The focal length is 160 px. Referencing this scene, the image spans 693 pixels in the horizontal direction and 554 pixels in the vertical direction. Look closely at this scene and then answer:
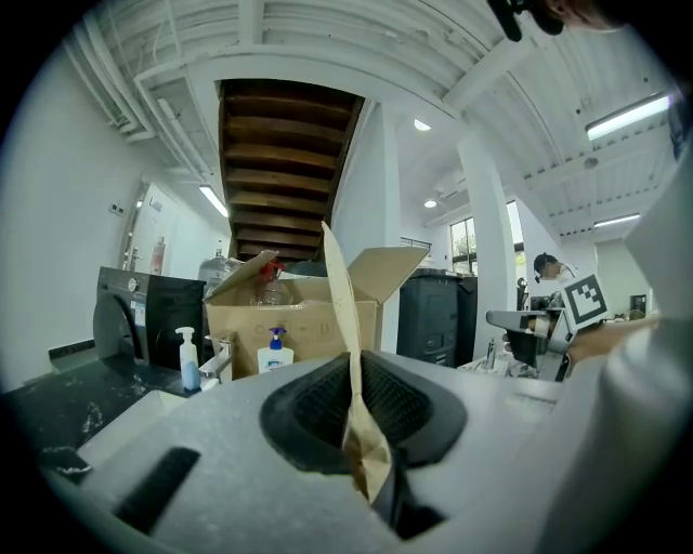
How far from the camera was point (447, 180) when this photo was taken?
178.96 inches

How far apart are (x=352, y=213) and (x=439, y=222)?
20.414 feet

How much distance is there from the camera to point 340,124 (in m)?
1.210

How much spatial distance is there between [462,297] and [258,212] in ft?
7.966

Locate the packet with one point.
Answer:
(338, 314)

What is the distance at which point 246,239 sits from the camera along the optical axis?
1.966 meters

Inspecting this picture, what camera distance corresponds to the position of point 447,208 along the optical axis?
5.572 meters

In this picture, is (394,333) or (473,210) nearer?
(394,333)

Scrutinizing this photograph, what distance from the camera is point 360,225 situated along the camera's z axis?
3.973 feet

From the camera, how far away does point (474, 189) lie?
42.71 inches

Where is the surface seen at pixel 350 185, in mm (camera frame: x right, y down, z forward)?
(-6, -931, 1585)

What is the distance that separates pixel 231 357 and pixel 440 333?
1124 mm

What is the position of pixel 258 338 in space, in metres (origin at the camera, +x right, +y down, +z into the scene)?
(-0.257, 0.177, 0.403)

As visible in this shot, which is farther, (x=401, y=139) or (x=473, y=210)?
(x=401, y=139)

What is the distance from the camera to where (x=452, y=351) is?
1018 millimetres

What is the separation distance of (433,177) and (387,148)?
5036 mm

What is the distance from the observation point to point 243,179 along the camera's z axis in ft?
4.564

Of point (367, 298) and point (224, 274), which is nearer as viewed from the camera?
point (367, 298)
